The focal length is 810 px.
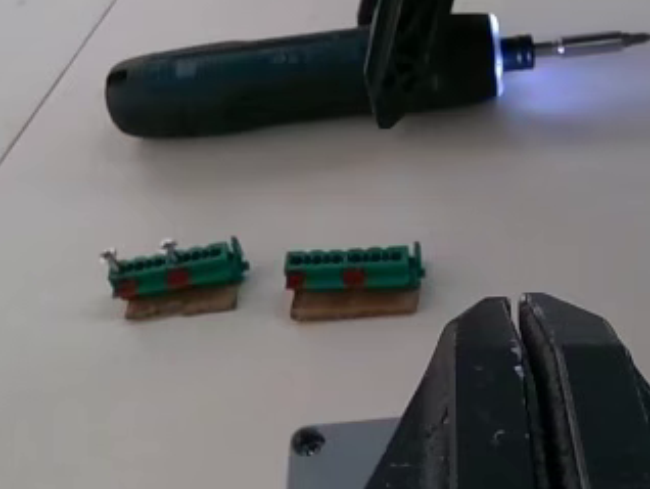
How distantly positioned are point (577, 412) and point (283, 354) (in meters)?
0.20

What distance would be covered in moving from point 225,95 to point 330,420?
151mm

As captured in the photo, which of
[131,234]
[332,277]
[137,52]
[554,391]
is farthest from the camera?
[137,52]

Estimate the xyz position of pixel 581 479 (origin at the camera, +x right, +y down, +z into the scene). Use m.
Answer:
(0.020, 0.018, 0.061)

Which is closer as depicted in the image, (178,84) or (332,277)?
(332,277)

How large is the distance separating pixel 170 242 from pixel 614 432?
251 millimetres

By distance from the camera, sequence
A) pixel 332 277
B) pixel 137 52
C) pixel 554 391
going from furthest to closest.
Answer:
pixel 137 52
pixel 332 277
pixel 554 391

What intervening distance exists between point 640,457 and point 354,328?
19.7 cm

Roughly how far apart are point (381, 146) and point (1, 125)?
0.18 m

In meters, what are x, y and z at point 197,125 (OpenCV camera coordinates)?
(-0.051, -0.048, 0.339)

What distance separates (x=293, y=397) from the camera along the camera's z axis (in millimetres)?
244

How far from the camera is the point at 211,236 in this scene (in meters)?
0.30

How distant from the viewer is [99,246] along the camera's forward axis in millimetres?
312

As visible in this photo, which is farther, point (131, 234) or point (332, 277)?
point (131, 234)

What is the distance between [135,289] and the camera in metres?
0.28

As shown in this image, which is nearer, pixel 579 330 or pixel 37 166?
pixel 579 330

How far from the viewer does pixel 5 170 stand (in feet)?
1.18

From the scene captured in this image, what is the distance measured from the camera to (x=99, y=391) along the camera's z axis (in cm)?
26.2

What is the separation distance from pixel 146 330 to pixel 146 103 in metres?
0.10

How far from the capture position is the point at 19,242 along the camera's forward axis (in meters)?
0.32

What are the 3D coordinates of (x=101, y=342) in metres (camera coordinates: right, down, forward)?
(-0.073, 0.033, 0.277)

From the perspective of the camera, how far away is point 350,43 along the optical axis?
1.045 feet

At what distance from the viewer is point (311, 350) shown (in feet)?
0.84
